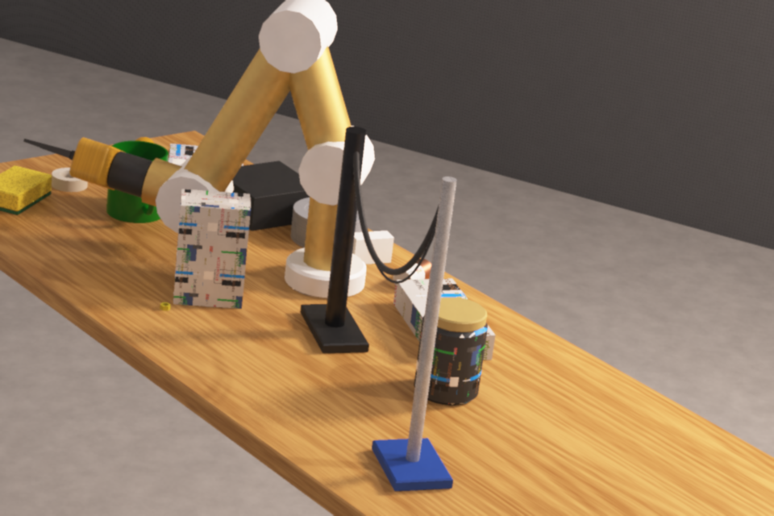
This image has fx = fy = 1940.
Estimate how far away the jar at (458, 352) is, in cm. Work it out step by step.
Real size ≈ 13.9 cm
Endpoints: (451, 405), (466, 299)
Apparent size = √((466 − 451)² + (405 − 299)²) = 107 px
Distance = focal length × real size ÷ apparent size = 1940 × 13.9 ÷ 107 = 252.0 cm
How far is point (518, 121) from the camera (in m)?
5.56
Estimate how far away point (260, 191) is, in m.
3.01
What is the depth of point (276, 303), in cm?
277.4
